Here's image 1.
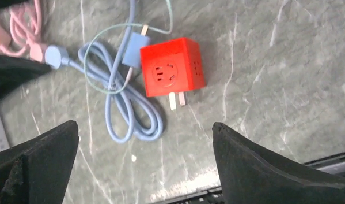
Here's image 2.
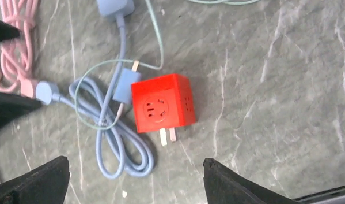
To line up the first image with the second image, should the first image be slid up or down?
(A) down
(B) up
(A)
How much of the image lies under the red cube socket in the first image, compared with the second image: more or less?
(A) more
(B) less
(A)
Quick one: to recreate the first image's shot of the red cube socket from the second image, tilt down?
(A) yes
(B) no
(A)
